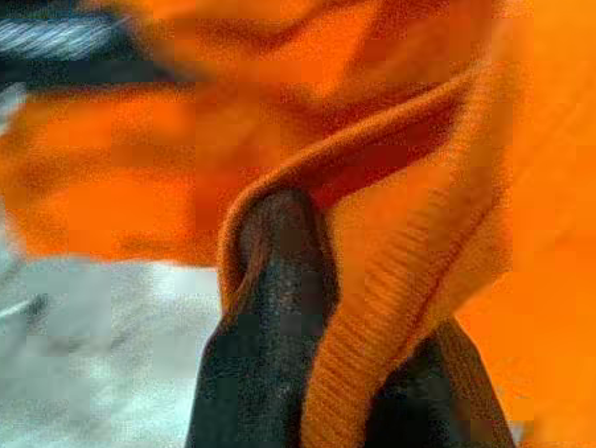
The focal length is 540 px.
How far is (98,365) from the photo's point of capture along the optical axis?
906 mm

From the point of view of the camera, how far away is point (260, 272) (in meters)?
0.068

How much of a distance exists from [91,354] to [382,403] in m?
0.954

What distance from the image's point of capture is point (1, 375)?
0.905 meters

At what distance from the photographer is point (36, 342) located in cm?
93.4

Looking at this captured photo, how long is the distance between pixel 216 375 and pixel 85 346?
958 millimetres

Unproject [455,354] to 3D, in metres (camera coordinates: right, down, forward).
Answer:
(0.018, 0.015, 0.062)

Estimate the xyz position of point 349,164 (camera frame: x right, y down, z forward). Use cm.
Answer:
(0.8, -1.0, 8.6)

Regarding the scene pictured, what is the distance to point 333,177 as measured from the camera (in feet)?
0.284

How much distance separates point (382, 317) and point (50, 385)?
0.969 metres

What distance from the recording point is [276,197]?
8.5 centimetres

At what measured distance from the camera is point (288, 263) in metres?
0.068

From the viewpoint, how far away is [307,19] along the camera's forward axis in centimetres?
11.7

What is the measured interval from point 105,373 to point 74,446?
0.379ft

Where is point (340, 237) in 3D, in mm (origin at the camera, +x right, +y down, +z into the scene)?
(5, 2, 71)

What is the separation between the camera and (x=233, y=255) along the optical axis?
0.089m
